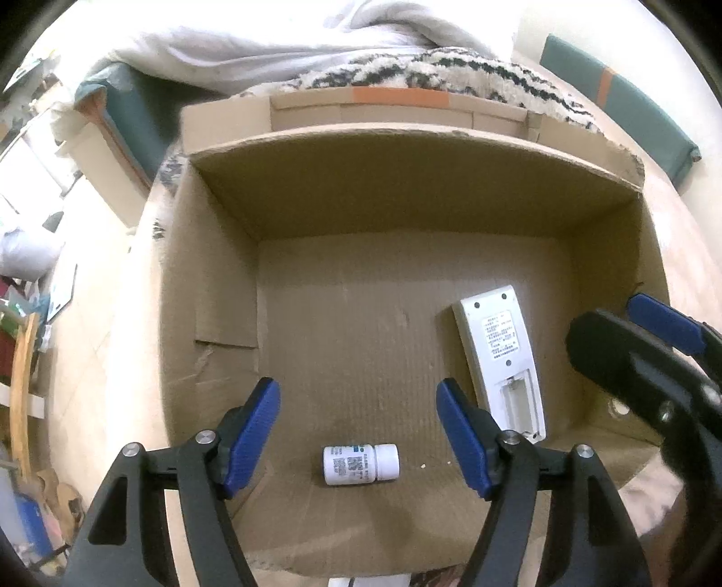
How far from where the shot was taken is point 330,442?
17.5cm

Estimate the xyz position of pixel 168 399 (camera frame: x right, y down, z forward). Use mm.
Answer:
(-72, 35, 83)

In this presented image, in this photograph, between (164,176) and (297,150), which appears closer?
(297,150)

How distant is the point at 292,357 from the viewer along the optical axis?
18.6 cm

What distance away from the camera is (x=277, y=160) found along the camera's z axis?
11.1 cm

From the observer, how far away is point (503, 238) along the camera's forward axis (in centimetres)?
20.2

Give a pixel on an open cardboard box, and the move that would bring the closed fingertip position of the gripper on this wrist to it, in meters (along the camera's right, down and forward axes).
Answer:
(406, 190), offset (0.027, -0.100, 0.014)

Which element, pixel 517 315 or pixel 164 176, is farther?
pixel 164 176

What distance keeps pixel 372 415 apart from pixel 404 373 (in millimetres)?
36

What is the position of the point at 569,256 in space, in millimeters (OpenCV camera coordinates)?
(195, -47, 200)

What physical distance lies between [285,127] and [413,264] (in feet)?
0.631

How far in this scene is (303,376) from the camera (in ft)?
0.603

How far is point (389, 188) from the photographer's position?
14.3 centimetres

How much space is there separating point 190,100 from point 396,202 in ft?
1.590

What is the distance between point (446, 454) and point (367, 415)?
0.066 meters

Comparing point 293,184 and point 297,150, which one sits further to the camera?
point 293,184

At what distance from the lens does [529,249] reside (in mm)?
200

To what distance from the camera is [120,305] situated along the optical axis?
22.2cm

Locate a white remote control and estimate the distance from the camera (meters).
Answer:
(501,361), 0.166 meters

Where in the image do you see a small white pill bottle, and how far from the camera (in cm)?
(361, 464), 15.2 cm
